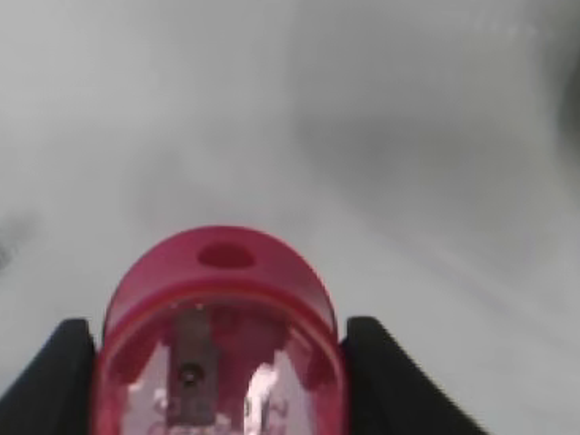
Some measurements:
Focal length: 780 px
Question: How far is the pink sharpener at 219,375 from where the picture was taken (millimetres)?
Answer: 100 millimetres

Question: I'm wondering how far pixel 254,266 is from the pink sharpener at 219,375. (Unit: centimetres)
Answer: 1.5 centimetres

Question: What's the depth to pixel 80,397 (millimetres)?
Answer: 95 millimetres

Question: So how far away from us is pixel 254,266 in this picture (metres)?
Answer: 0.106 metres

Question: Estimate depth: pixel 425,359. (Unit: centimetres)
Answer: 17.3 centimetres

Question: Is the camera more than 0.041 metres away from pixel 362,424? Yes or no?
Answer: yes

